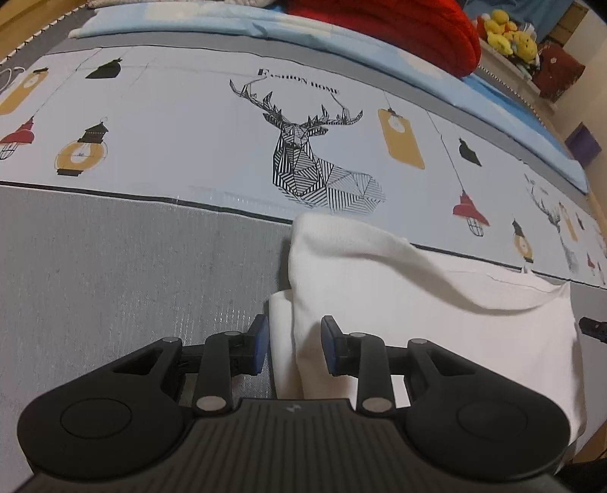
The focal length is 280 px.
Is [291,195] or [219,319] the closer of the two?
[219,319]

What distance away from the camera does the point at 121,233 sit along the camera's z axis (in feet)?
0.65

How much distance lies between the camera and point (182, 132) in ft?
0.86

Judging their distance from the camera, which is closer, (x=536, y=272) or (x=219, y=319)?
(x=219, y=319)

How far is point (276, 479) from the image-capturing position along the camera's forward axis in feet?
0.13

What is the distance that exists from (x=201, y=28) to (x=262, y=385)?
1.893ft

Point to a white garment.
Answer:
(417, 303)

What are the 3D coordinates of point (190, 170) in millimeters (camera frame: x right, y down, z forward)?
(-99, -78, 243)

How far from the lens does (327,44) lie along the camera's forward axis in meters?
0.44

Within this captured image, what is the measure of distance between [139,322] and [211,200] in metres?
0.12

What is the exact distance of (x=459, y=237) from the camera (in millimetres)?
305

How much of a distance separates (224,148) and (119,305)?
7.07 inches

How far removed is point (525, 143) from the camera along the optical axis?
22.66 inches

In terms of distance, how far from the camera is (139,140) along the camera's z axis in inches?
9.55

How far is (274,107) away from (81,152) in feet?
0.77

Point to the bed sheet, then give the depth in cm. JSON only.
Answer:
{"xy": [113, 284], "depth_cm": 18.0}

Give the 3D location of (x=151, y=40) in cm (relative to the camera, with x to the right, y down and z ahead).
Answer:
(-25.9, -38.3, 34.6)

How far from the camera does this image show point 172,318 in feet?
0.60

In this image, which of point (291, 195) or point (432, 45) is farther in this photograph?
point (432, 45)
